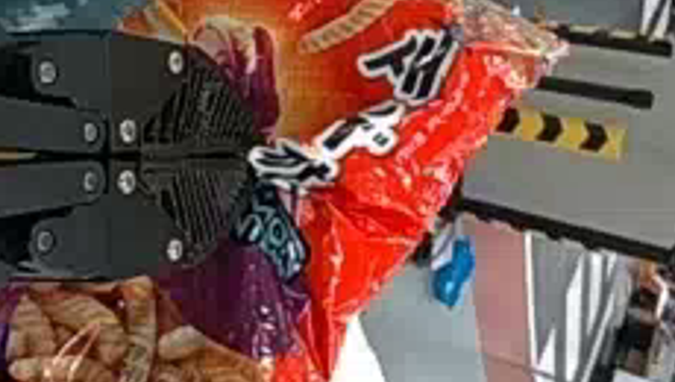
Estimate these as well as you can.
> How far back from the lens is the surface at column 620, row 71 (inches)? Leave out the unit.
109.9
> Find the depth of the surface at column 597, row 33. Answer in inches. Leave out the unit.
102.8
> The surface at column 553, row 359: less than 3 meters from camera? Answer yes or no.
no
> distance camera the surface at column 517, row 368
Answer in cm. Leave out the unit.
520.0
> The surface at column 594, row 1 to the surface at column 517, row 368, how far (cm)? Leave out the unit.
305.1
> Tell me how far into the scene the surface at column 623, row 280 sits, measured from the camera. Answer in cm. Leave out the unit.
993.3
